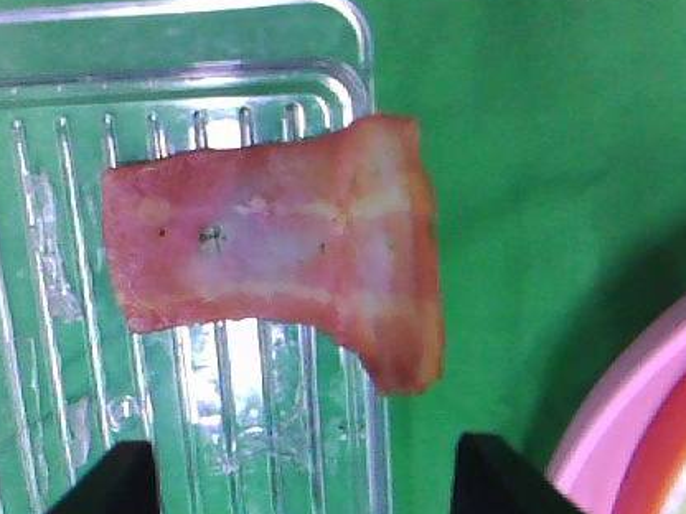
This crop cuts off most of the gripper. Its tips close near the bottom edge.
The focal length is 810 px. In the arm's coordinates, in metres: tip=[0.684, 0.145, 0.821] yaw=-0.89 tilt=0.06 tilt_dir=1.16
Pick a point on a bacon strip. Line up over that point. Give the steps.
Bacon strip: at (309, 231)
Going straight down, the gripper lands at: (304, 319)
Gap right in the image ≈ 0.001 m
Gap up in the image ≈ 0.021 m
Image right, in the arm's axes = (cos(yaw), sin(yaw)) = (cos(-0.89), sin(-0.89)) = (0.629, -0.777)
Image up, in the arm's axes = (-sin(yaw), cos(yaw)) = (0.777, 0.629)
Move = gap right × image right + gap up × image up = 0.001 × (0.629, -0.777) + 0.021 × (0.777, 0.629) = (0.017, 0.012) m
Goal = tip + move = (0.684, 0.145) + (0.017, 0.012) = (0.701, 0.157) m
Distance to move = √(0.017² + 0.012²) = 0.021 m
Lined up to begin with (within 0.02 m)? 0.021 ≥ 0.02, so no
